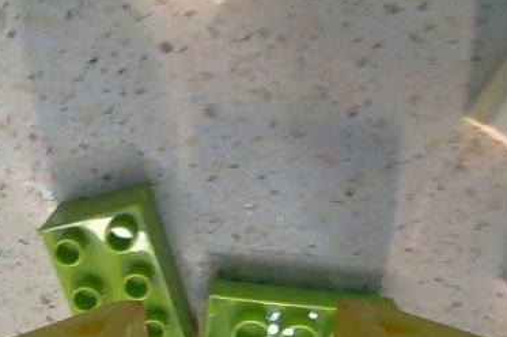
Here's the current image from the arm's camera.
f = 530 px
Q1. Viewing this photo upside down, on which side of the slanted green brick at pixel (120, 276) does the level green brick at pixel (272, 332) appear: right or left?
[A] left
[B] right
A1. A

Q2. If this photo were flipped upside down, would the slanted green brick at pixel (120, 276) appear below the level green brick at pixel (272, 332)?
[A] yes
[B] no
A2. A

Q3. If this picture were projected onto a translucent screen, which side would the slanted green brick at pixel (120, 276) be on for someone watching from behind it: right or left?
[A] right
[B] left
A3. A

